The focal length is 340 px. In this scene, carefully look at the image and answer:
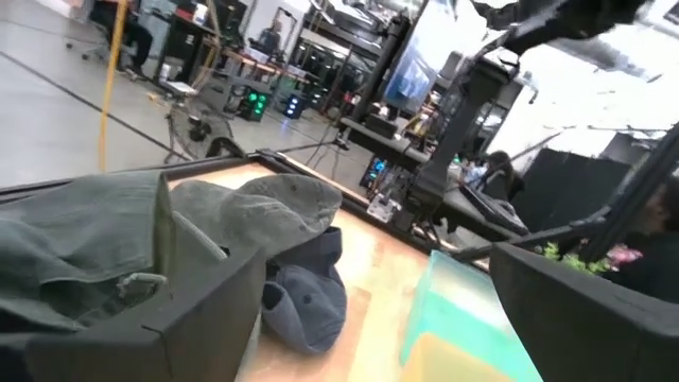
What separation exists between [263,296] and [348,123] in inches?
40.09

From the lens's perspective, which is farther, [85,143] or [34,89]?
[34,89]

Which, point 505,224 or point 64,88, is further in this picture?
point 64,88

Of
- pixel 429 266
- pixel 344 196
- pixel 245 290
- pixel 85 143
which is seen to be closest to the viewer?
pixel 245 290

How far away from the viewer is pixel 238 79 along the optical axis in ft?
16.572

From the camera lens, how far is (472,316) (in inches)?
22.99

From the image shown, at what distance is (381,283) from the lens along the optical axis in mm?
541

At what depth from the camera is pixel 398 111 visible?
4.534ft

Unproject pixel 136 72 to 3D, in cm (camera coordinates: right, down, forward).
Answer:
(-279.2, -165.4, 461.4)

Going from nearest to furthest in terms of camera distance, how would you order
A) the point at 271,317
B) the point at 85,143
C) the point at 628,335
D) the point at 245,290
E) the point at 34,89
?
1. the point at 628,335
2. the point at 245,290
3. the point at 271,317
4. the point at 85,143
5. the point at 34,89

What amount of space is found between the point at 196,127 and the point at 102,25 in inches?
117.09

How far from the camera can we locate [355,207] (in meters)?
0.800

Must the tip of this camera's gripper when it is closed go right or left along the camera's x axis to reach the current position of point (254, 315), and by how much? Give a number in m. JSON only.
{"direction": "left", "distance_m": 0.035}

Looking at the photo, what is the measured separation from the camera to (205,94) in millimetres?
4929

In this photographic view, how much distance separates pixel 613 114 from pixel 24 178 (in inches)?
244.52

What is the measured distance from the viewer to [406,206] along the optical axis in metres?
0.783

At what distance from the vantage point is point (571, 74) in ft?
15.560

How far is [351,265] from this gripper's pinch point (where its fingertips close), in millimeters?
454

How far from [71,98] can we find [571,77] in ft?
19.472

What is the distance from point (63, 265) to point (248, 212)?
20.4 cm

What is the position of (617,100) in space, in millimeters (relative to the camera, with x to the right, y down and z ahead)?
(3758, -1288, 4635)

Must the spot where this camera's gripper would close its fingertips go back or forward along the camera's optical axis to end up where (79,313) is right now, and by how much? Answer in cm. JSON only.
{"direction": "forward", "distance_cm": 10.8}

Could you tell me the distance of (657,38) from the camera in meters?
4.075

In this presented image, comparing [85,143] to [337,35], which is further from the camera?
[337,35]

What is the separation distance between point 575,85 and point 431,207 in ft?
17.224

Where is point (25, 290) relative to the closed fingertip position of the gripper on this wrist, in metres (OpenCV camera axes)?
(-0.207, 0.040, 0.102)

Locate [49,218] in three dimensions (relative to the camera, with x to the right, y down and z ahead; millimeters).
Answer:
(-219, 17, 254)
